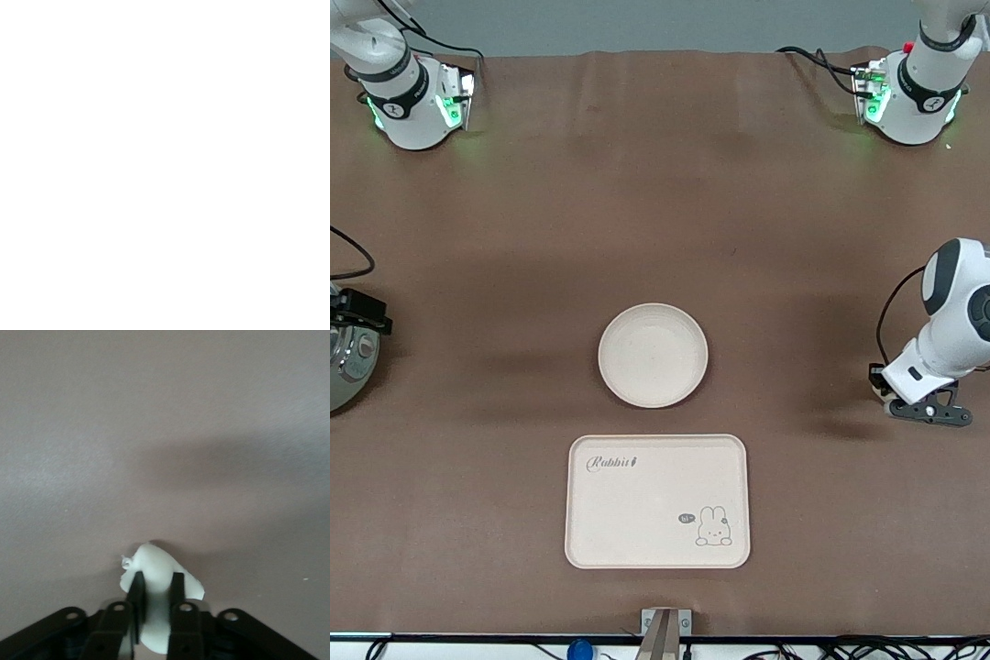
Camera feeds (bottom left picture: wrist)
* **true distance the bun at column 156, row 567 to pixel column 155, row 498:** 0.040 metres
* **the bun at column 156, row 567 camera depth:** 0.147 metres
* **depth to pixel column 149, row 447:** 0.156 metres
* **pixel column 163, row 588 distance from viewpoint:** 0.143 metres
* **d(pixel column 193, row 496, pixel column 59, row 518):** 0.081 metres
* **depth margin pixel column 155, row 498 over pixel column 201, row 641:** 0.069 metres
